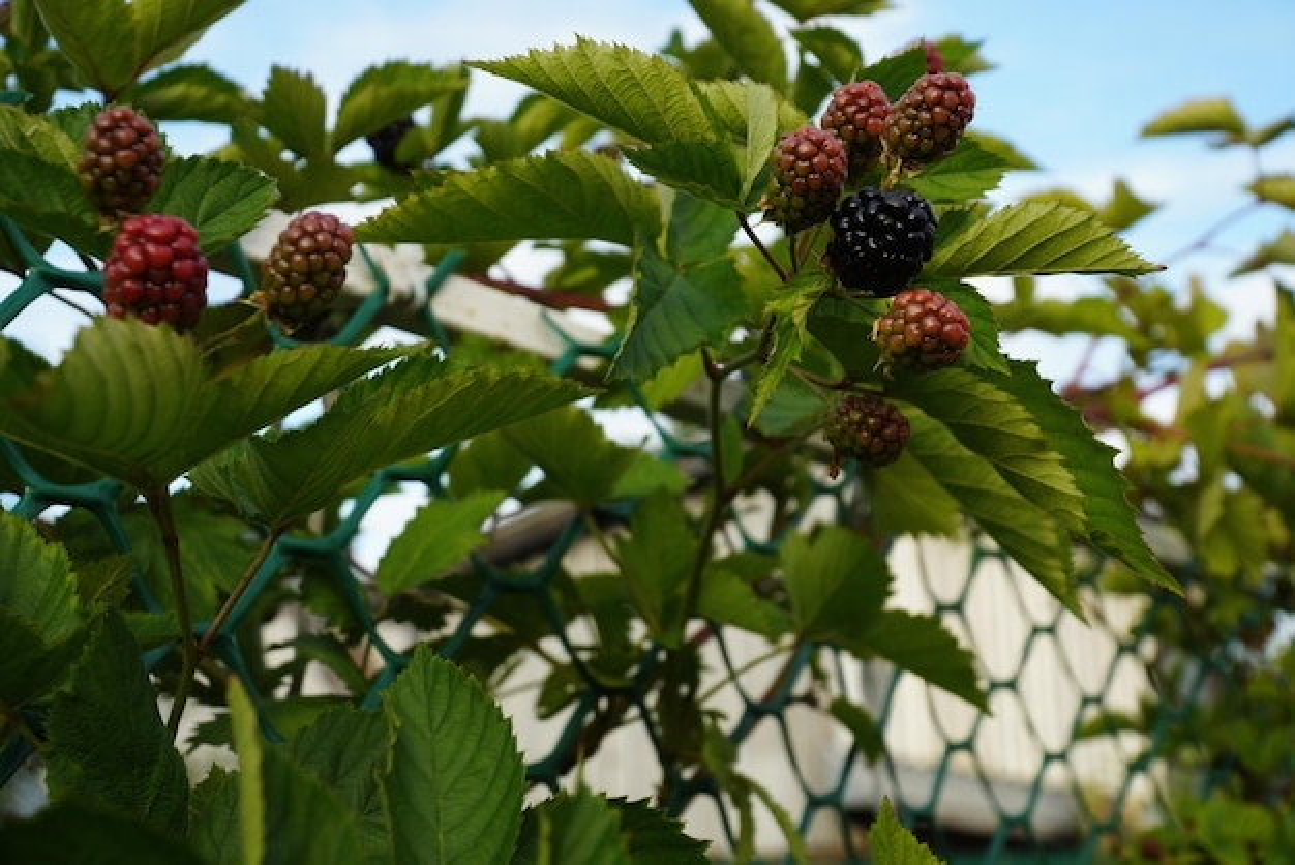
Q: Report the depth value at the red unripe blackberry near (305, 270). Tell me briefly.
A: That's 15.1 inches.
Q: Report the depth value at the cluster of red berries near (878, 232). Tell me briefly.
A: That's 16.3 inches.
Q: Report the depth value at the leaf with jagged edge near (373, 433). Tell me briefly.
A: That's 14.2 inches.
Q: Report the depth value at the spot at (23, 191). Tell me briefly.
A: That's 14.9 inches.
